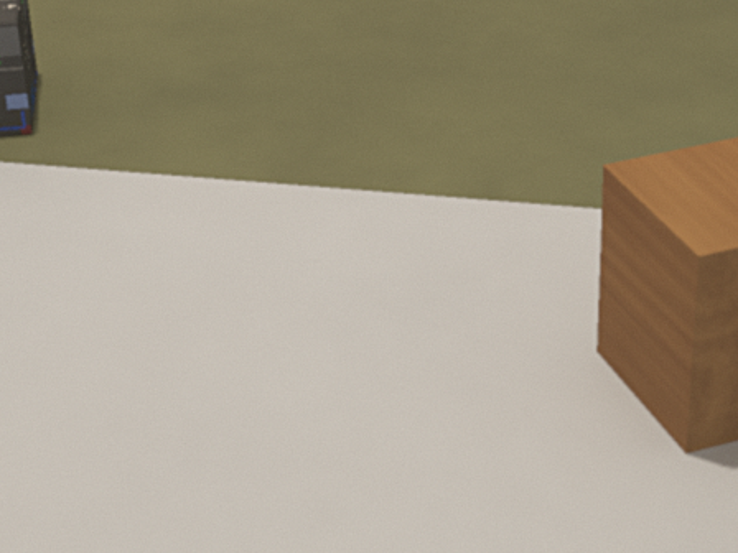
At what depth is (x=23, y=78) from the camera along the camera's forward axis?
576 millimetres

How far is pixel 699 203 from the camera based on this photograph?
1.389 feet

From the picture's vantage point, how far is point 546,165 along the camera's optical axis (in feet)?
1.830

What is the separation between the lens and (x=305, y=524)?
413 millimetres

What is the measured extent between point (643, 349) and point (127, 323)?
0.454 feet

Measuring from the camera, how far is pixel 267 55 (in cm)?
63.5

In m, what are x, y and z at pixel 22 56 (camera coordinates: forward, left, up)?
(0.574, 0.109, 0.069)

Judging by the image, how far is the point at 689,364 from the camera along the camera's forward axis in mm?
419

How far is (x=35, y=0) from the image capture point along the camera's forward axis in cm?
68.4

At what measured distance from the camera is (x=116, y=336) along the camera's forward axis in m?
0.482

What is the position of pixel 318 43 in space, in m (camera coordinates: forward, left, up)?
(0.642, 0.018, 0.082)
